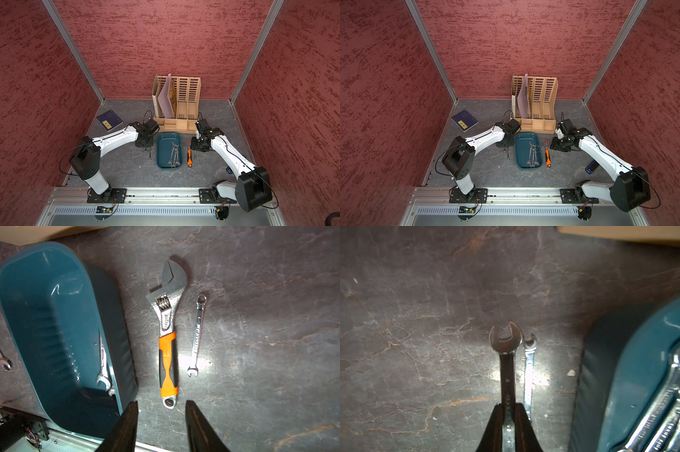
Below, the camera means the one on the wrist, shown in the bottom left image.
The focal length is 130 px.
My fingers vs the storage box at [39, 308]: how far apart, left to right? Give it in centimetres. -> Close to 20.2 cm to the left.
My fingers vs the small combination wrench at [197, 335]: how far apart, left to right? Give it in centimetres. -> Close to 5.0 cm to the right.
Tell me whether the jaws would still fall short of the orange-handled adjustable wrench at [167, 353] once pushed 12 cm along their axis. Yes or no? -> no
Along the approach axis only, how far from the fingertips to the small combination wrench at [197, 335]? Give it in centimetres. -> The small combination wrench at [197, 335] is 9.5 cm ahead.
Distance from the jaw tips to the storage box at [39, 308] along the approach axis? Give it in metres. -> I'd say 0.145 m.
